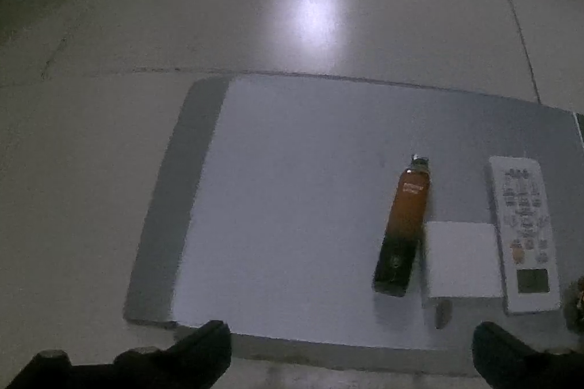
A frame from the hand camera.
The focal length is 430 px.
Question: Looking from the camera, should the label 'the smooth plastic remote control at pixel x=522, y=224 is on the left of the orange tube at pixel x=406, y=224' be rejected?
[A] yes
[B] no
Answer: [A] yes

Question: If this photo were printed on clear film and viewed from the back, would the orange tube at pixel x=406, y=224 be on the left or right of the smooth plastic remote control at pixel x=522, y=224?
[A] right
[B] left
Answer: [A] right

